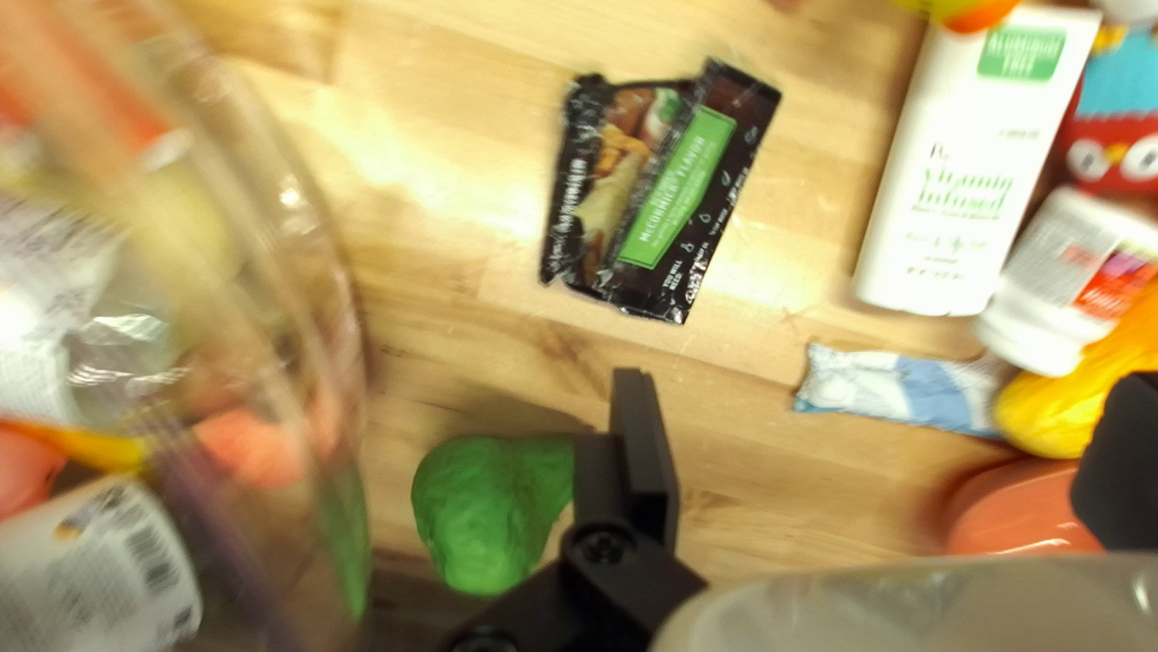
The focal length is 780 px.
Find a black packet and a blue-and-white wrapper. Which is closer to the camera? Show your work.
Black packet: pixel (665, 191), depth ≈ 31.7 cm
Blue-and-white wrapper: pixel (899, 389), depth ≈ 36.2 cm
Depths: 31.7 < 36.2
Closer: black packet
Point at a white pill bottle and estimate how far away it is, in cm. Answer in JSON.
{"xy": [1076, 280], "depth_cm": 29.9}
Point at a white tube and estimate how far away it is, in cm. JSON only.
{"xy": [973, 161], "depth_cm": 29.1}
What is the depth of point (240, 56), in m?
0.310
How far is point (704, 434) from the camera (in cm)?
39.1
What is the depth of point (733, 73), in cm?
29.9
